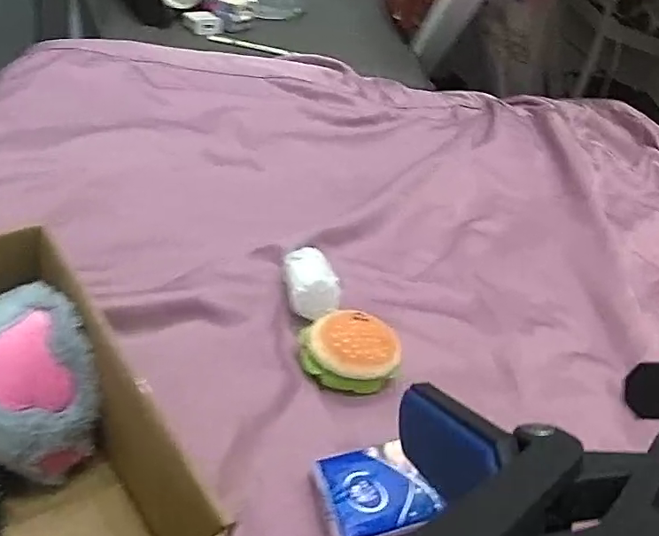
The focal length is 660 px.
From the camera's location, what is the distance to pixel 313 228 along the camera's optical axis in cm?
50.8

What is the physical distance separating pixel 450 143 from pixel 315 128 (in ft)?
0.441

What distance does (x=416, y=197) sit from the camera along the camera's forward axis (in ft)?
1.913

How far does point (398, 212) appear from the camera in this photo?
564 mm

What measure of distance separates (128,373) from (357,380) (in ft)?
0.543

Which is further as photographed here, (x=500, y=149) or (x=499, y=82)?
(x=499, y=82)

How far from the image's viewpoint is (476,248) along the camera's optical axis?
1.811ft

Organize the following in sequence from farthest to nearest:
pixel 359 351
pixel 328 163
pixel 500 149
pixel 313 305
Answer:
pixel 500 149 > pixel 328 163 > pixel 313 305 > pixel 359 351

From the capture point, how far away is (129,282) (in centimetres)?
44.1

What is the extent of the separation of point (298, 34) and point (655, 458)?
90.6 centimetres

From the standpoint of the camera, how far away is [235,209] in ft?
1.719

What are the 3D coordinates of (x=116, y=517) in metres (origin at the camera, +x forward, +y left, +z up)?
(0.317, 0.107, -0.133)

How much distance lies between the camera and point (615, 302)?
1.668ft

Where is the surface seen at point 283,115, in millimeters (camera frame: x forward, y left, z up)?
(631, 42, 148)

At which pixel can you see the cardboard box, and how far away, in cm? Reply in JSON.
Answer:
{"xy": [167, 466], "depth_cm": 27.7}

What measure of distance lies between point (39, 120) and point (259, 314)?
0.291 metres

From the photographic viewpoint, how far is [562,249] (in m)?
0.571
